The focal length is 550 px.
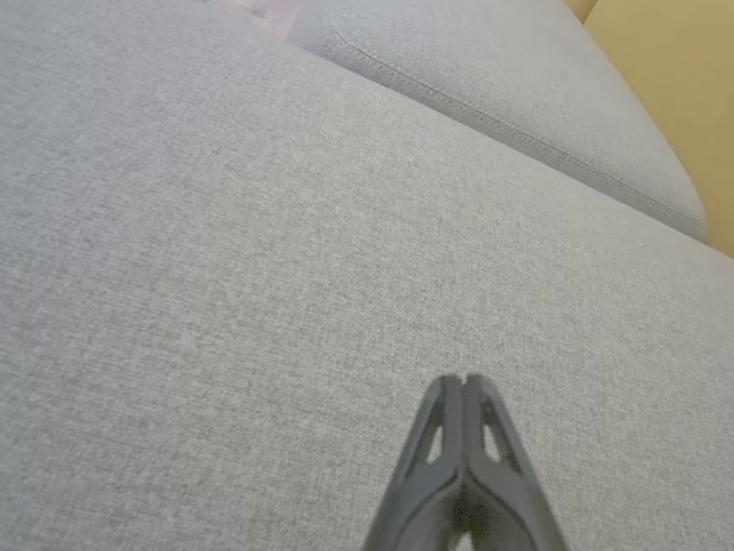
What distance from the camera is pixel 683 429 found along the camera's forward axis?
22.5cm

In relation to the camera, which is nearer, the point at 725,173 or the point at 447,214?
the point at 447,214

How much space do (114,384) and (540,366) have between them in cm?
15.6

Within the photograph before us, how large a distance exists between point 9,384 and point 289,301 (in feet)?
0.277

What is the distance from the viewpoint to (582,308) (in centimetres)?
26.7

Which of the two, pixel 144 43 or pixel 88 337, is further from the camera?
pixel 144 43

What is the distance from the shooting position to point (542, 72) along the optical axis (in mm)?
682

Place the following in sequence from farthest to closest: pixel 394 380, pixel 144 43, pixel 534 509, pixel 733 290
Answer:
1. pixel 733 290
2. pixel 144 43
3. pixel 394 380
4. pixel 534 509

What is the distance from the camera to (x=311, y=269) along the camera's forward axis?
221 mm

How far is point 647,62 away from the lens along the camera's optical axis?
42.01 inches

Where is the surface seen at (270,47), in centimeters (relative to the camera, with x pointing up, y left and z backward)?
(14.8, 6.1, -39.2)

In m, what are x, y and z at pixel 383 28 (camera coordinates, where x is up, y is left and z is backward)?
(0.256, -0.020, -0.608)

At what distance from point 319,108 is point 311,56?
4.01 inches

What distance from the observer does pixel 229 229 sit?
222 millimetres

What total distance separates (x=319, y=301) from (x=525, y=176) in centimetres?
23.0

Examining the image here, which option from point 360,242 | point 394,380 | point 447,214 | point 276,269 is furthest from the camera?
point 447,214

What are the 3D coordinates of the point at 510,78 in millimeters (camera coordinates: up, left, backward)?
(224, -164, -634)

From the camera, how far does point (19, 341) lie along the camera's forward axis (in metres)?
0.164

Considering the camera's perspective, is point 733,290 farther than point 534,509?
Yes

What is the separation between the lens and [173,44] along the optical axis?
33.0cm

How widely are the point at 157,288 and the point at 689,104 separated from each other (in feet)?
3.155

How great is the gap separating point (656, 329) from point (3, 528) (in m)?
0.284

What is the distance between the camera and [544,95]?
64.5 centimetres
